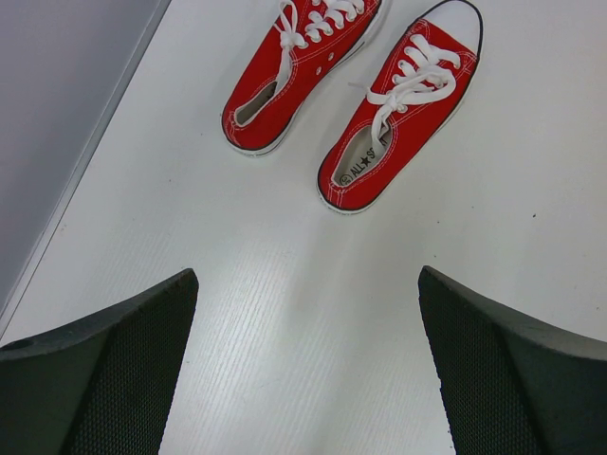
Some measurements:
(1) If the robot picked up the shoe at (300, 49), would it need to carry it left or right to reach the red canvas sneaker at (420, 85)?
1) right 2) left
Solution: 1)
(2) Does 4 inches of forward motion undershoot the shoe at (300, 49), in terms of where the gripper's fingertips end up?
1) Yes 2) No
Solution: 1)
